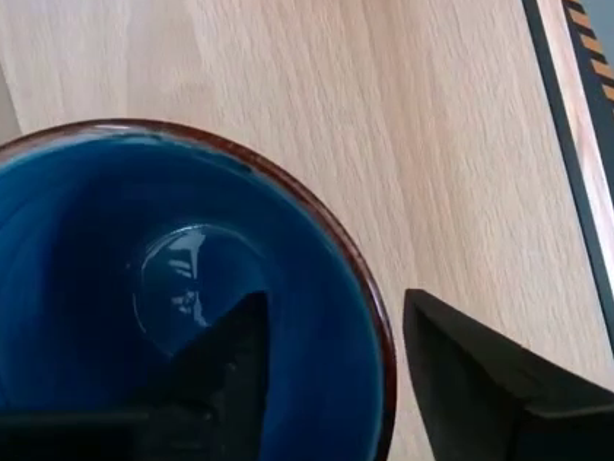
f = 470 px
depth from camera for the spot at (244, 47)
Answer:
17.5 cm
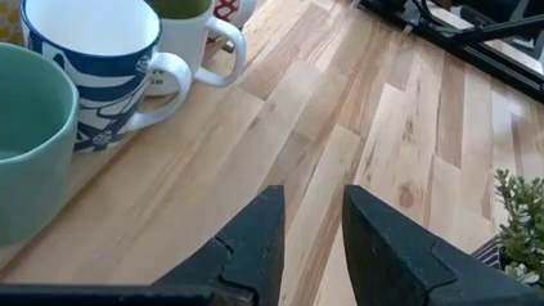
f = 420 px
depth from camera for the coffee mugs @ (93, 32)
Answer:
25.8 cm
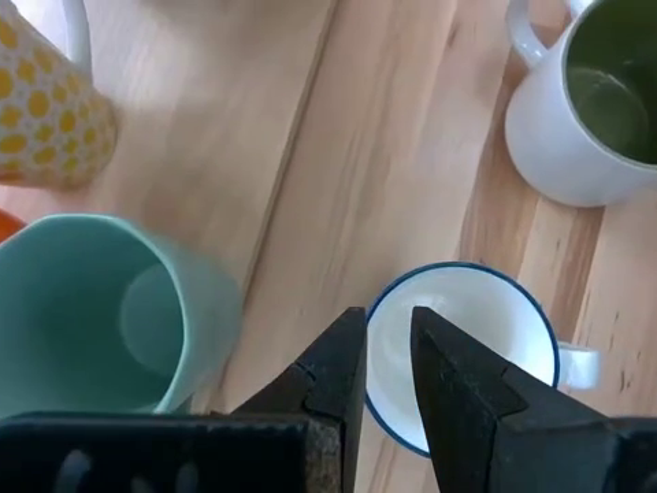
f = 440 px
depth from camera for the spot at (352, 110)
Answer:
30.6 cm
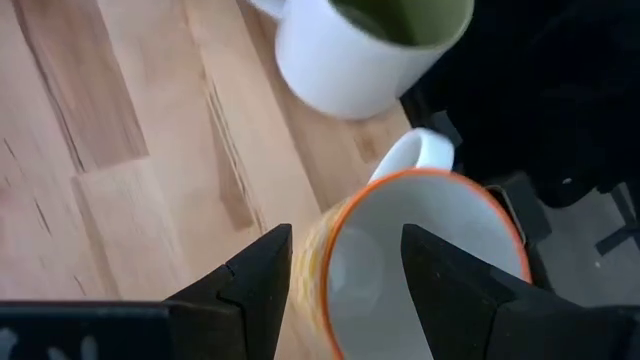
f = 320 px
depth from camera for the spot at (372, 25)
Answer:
25.3 cm
